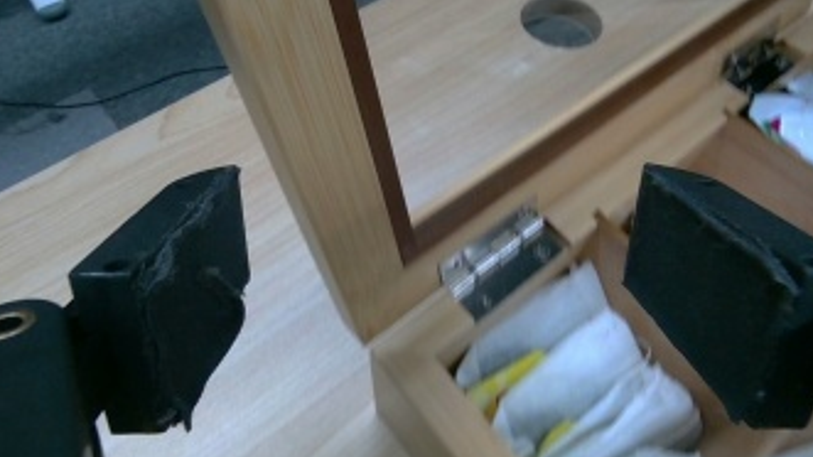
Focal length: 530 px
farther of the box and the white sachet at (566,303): The box.
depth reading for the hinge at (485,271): 15 cm.
